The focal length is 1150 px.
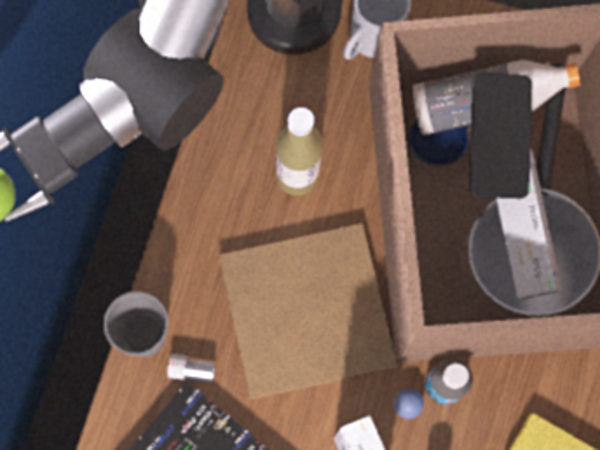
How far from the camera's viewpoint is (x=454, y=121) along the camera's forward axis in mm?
1562

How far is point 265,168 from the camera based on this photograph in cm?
165.5

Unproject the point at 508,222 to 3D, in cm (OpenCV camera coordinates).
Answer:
(26.6, -0.2, 150.6)

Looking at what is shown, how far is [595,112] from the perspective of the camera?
1.598 meters

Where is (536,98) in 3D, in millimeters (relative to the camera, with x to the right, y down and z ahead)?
(304, -162, 1537)

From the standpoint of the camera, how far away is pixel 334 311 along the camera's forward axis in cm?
158.3

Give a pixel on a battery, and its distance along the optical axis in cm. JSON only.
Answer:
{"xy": [190, 368], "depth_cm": 154.7}

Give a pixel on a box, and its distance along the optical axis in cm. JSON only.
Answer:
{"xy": [307, 311], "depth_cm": 158.2}

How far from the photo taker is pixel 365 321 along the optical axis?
1580 mm

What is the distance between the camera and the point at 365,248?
1.606 metres

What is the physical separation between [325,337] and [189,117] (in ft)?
1.465

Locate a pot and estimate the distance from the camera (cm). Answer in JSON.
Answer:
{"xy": [565, 234], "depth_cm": 163.2}

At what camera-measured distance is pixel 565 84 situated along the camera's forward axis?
1542 mm

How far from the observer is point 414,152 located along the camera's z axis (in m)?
1.639
